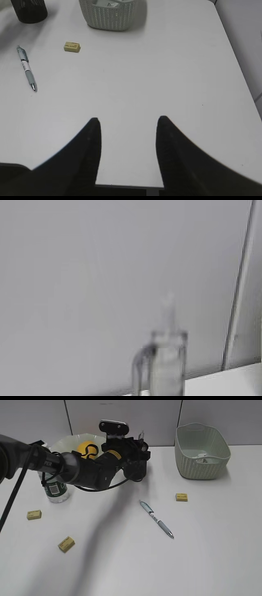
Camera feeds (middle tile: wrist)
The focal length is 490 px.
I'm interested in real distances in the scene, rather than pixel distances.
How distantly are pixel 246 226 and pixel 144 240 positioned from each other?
0.236ft

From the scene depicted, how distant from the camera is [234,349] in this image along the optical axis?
358 mm

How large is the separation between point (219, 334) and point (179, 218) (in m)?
0.10

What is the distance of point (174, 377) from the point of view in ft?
0.34

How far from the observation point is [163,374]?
0.10 metres

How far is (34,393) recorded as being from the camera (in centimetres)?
30.2

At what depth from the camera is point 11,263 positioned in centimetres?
25.8

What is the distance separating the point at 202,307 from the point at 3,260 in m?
0.14

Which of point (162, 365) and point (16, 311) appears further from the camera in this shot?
point (16, 311)

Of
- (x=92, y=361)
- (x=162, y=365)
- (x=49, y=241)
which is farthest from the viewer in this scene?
(x=92, y=361)

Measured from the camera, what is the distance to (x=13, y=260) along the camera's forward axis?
25.7 centimetres

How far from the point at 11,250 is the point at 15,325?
45 mm

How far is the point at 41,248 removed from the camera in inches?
10.27

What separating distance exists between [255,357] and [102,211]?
17.8 centimetres

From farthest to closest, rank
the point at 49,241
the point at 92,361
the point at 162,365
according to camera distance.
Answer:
the point at 92,361
the point at 49,241
the point at 162,365

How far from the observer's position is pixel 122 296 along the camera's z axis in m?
0.30

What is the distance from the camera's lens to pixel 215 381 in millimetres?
337

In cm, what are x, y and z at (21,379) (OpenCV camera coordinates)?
(-6.6, 4.9, 29.5)

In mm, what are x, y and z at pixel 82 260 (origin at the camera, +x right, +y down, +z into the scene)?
(-27, -21, 275)

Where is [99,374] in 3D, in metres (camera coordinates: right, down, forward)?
(-0.021, 0.050, 0.318)

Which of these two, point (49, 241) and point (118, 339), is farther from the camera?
point (118, 339)

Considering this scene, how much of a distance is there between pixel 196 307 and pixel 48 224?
121 millimetres
